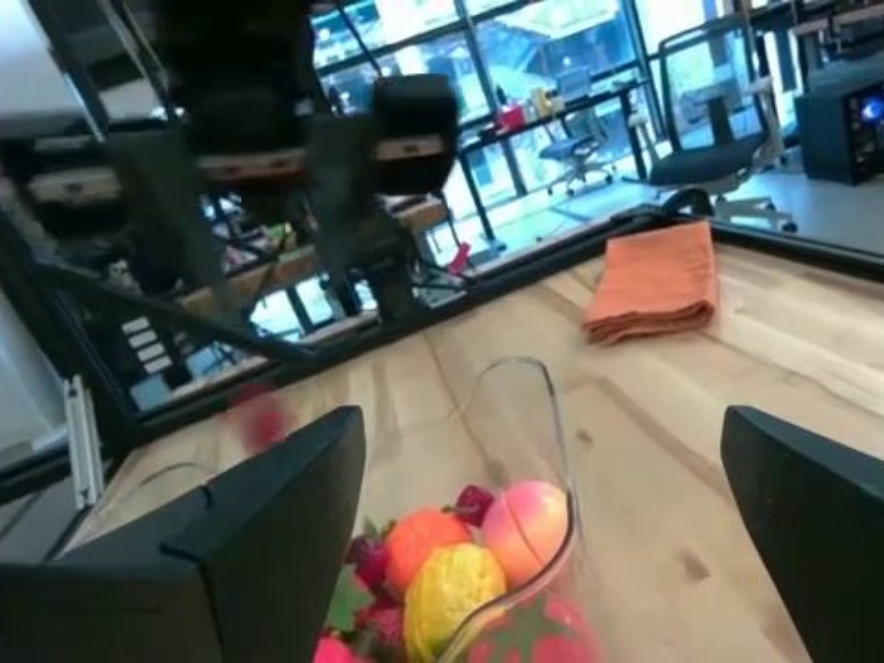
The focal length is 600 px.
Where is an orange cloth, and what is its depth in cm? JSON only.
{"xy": [656, 297], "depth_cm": 57.9}
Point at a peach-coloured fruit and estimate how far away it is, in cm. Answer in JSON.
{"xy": [525, 525], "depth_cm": 29.6}
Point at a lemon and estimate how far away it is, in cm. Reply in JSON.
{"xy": [459, 581], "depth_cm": 27.1}
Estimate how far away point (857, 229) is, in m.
2.756
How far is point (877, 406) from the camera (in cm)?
35.5
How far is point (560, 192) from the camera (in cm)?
408.7
